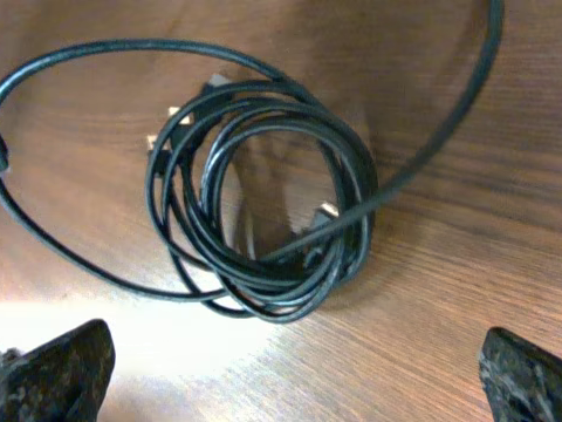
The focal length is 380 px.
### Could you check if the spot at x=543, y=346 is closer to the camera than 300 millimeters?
yes

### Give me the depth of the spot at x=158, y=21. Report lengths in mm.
346 millimeters

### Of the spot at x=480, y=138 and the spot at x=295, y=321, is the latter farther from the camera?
yes

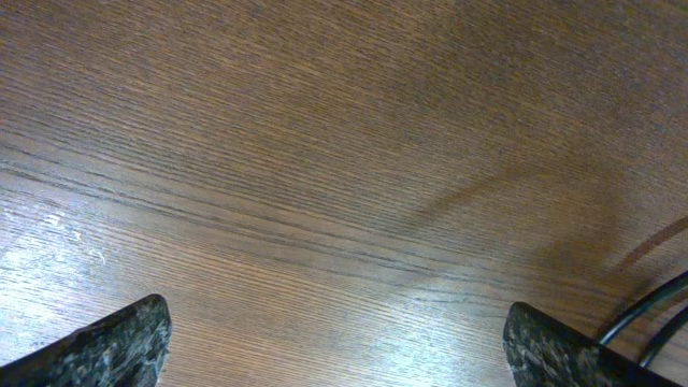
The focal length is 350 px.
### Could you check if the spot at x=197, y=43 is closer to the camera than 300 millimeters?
yes

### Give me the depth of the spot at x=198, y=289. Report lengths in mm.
186 millimeters

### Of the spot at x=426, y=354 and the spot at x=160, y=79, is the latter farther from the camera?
no

